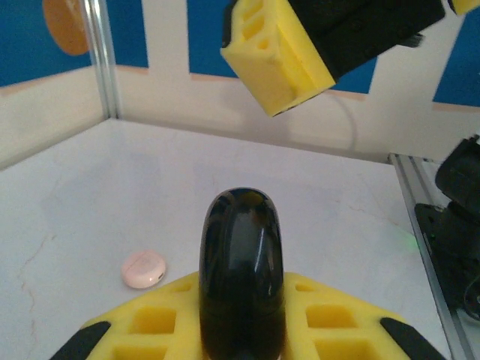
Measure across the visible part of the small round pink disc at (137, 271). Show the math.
Physical size ≈ 5.0 cm
Endpoints: (121, 277), (166, 262)
Size in the image = sqrt((166 - 121)^2 + (277 - 262)^2) = 47 px
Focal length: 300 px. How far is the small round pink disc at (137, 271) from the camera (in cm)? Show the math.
Distance from the camera = focal length * physical size / size in the image = 300 * 5.0 / 47 = 31.9 cm
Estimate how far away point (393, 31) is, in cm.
13.8
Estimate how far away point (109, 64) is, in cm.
75.4
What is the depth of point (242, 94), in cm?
70.5
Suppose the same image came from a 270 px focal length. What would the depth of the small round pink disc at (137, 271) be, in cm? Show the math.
Distance from the camera = focal length * physical size / size in the image = 270 * 5.0 / 47 = 28.7 cm
